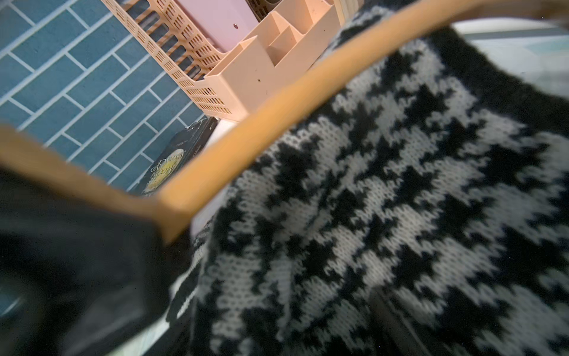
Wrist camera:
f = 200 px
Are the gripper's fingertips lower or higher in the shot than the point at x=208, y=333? higher
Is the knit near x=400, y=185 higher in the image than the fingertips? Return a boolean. true
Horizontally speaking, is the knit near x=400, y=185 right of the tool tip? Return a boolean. true
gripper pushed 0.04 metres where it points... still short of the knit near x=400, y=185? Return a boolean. false
